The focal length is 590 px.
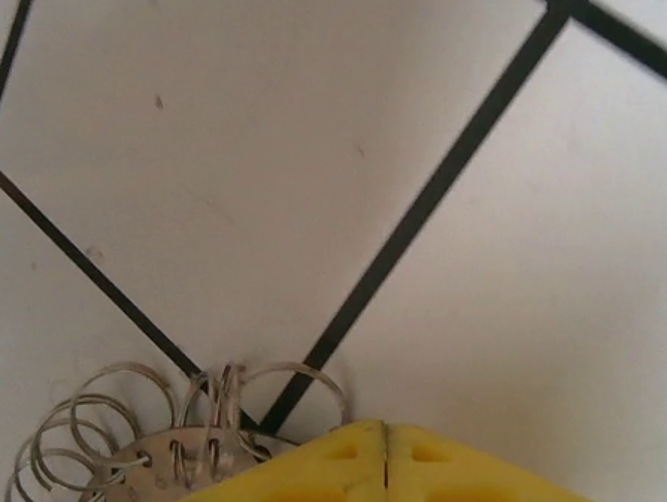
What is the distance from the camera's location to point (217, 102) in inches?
4.49

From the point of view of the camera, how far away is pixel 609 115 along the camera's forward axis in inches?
3.23

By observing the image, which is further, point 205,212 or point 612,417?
point 205,212

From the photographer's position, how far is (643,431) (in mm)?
88

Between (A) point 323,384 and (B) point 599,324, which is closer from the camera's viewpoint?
(B) point 599,324

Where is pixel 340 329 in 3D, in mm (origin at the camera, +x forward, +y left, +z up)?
(111, -1, -15)

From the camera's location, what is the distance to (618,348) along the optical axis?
8.8 centimetres

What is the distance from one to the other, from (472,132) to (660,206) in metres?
0.030

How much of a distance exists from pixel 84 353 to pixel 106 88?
63 mm

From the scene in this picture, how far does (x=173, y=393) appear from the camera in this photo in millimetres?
134

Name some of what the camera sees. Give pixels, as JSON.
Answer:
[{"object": "keyring", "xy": [151, 466]}]

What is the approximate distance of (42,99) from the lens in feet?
0.448

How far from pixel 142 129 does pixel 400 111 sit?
5.8 cm

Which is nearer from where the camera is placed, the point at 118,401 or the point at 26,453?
the point at 118,401

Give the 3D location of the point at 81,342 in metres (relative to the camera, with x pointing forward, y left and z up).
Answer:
(0.146, 0.061, -0.022)

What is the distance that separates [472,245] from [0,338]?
5.16 inches

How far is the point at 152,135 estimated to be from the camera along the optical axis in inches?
4.85

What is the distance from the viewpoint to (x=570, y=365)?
0.301ft
